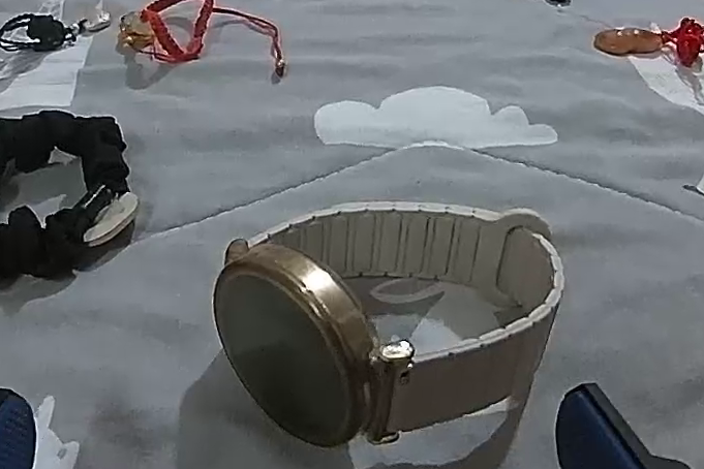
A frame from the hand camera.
- When the watch at pixel (300, 343) is moved to the cream strap at pixel (500, 254), does it go right or left in the photo?
- Right.
- Please say whether the watch at pixel (300, 343) is too wide for gripper fingers that open to 50 millimeters. Answer yes or no.
- Yes.
- vertically in the picture, does the watch at pixel (300, 343) go down or up to reach the cream strap at pixel (500, 254)?
- Up.
